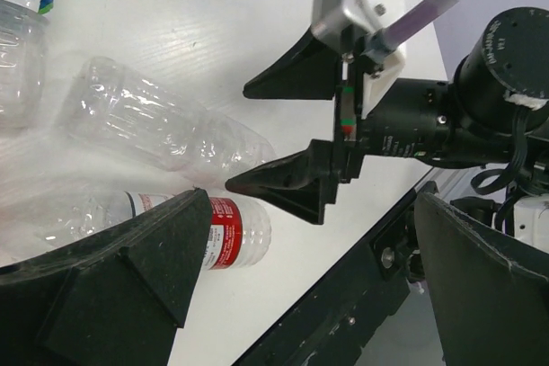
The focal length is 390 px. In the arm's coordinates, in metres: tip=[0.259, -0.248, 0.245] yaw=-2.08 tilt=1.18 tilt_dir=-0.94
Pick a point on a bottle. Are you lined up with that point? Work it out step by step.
Bottle: pixel (20, 231)
Where the gripper would land if lowered vertically: (117, 197)
Offset right in the picture ≈ -0.062 m
Offset up in the picture ≈ -0.025 m
Picture right, in the arm's axes = (cos(yaw), sin(yaw)) = (cos(-2.08), sin(-2.08)) = (-0.487, -0.873)
Picture up, in the arm's axes = (-sin(yaw), cos(yaw)) = (0.873, -0.487)
Move = offset right · picture right + offset up · picture up = -0.062 · (-0.487, -0.873) + (-0.025) · (0.873, -0.487) = (0.008, 0.066) m
Goal = tip + move = (0.259, -0.248) + (0.008, 0.066) = (0.267, -0.182) m
Distance to move = √(0.008² + 0.066²) = 0.066 m
Lined up (within 0.02 m)? 0.066 ≥ 0.02, so no
